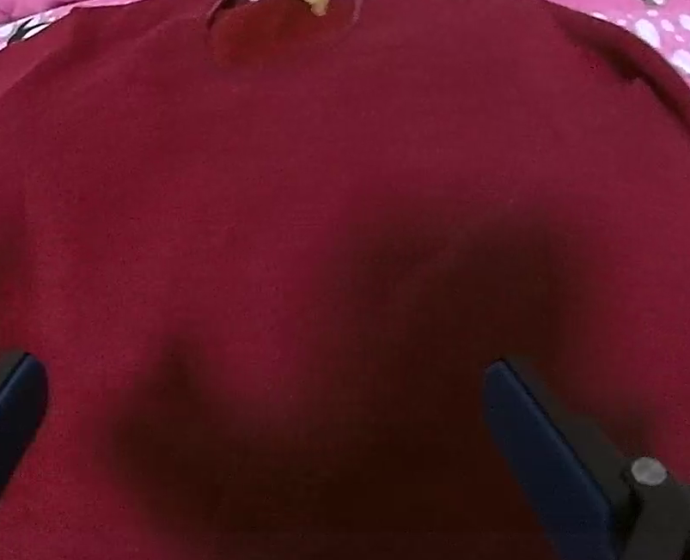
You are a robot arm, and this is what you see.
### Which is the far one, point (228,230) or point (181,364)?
Point (228,230)

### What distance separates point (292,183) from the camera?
21.8 cm

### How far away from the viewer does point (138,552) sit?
13.9 cm

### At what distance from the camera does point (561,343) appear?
16.0 cm

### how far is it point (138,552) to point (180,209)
13.6 cm

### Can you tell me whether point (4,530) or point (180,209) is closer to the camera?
Point (4,530)

